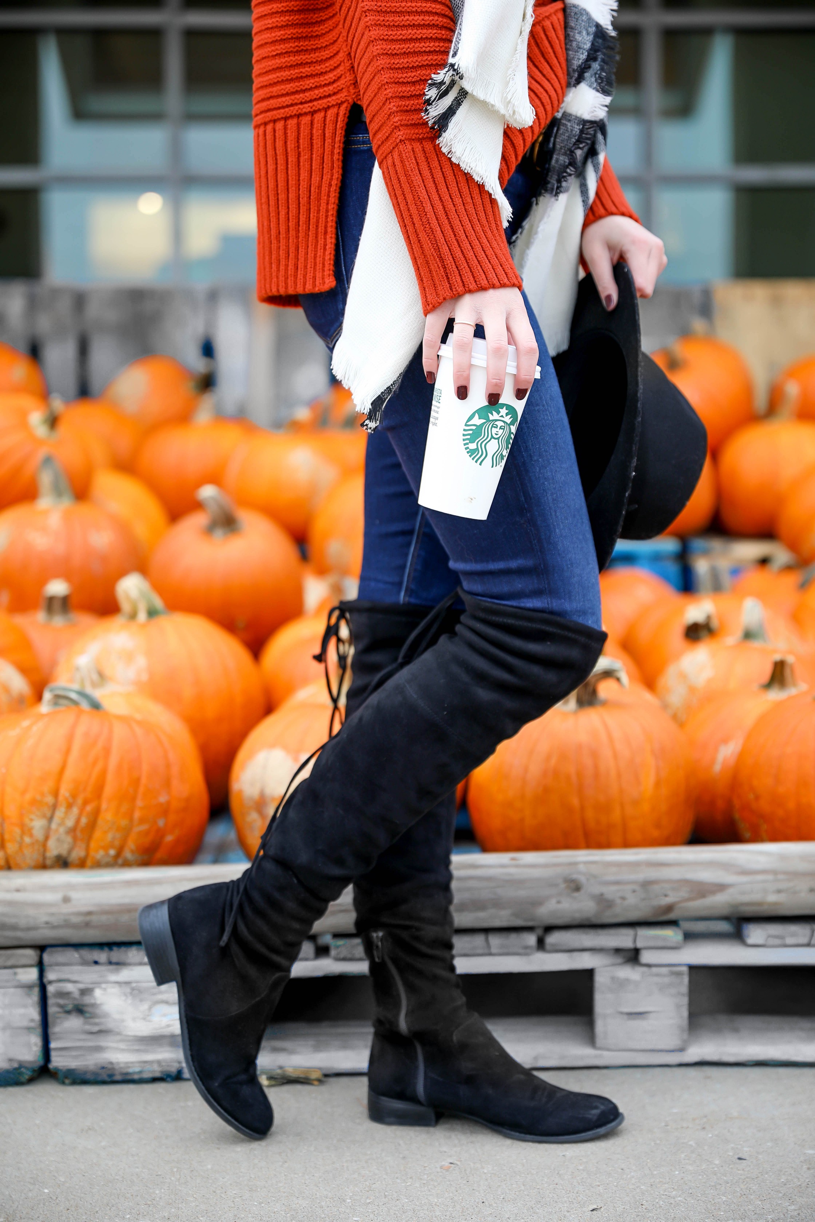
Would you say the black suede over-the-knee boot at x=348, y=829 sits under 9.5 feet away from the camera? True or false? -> True
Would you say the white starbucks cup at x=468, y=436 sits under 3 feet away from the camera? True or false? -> False
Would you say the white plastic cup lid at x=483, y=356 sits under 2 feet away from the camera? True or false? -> False
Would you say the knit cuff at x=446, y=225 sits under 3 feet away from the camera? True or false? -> False
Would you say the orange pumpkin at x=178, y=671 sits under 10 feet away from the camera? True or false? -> True
